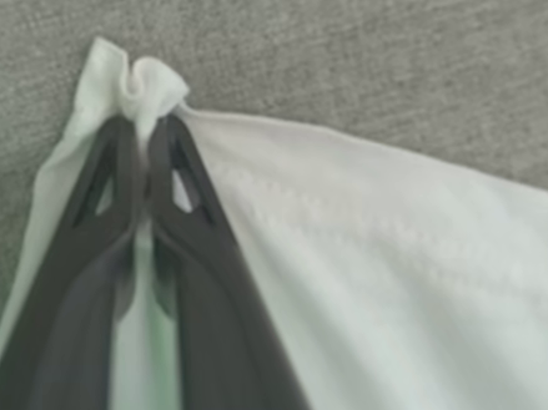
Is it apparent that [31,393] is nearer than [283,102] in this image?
Yes

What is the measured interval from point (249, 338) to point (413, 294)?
0.05 m

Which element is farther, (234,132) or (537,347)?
(537,347)

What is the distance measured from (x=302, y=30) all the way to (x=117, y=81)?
1.11 inches

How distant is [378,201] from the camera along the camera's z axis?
10.4cm

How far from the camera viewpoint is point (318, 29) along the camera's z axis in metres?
0.09

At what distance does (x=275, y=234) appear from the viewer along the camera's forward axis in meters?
0.10

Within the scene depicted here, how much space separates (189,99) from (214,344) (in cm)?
3.5

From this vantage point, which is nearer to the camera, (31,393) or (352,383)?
(31,393)

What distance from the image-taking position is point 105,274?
0.07m

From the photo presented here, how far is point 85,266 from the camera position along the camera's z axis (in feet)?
0.23

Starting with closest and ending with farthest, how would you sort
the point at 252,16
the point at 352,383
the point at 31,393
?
the point at 31,393 < the point at 252,16 < the point at 352,383

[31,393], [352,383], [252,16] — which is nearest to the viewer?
[31,393]

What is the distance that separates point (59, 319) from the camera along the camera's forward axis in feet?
0.21

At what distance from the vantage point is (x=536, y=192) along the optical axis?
0.375 feet

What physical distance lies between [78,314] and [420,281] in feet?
0.20

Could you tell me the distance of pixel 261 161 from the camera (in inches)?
3.72

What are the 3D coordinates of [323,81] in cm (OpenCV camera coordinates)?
(0.7, -1.8, 9.3)

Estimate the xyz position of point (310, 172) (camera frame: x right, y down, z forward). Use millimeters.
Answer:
(5, -5, 98)

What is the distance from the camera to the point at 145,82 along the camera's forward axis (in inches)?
3.23

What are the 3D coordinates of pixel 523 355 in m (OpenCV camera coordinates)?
(0.041, 0.025, 0.122)

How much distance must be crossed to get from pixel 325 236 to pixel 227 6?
1.56 inches

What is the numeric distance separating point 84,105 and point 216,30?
0.85 inches
